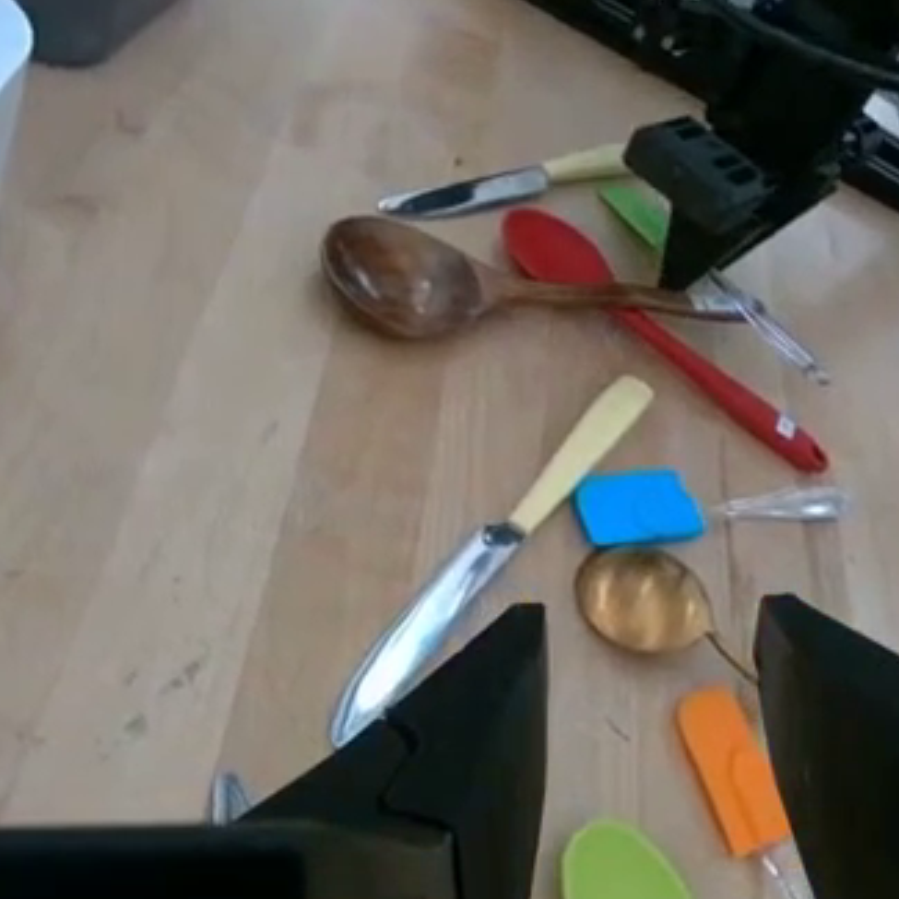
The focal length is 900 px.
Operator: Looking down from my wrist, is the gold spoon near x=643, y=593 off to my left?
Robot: Nope.
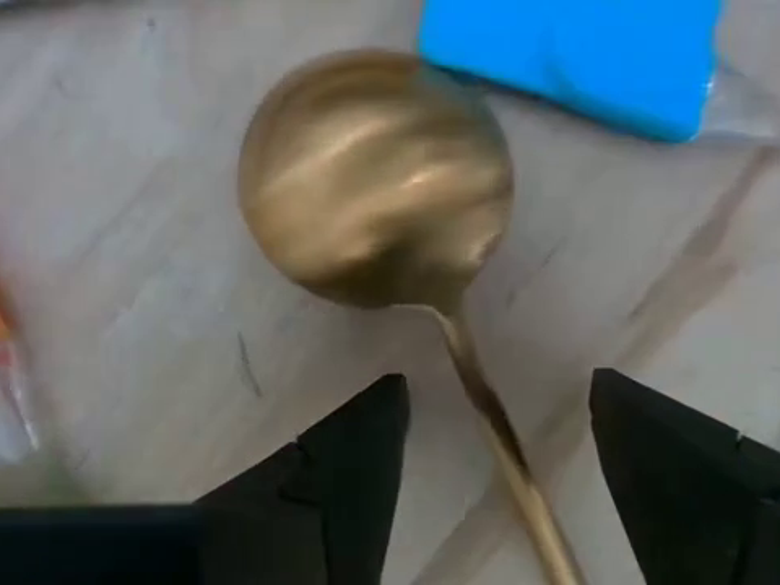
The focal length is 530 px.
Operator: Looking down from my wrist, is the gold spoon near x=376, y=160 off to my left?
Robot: Yep.
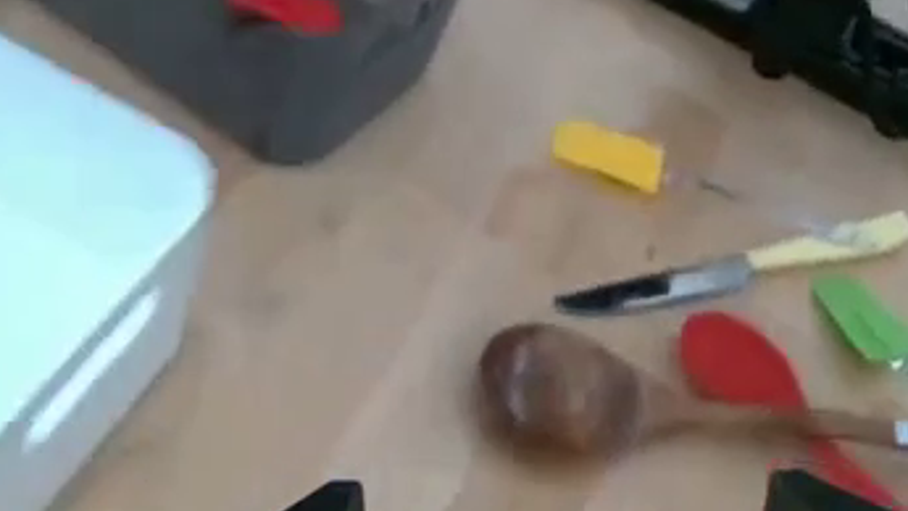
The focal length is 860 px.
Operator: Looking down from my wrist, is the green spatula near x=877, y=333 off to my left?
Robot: Nope.
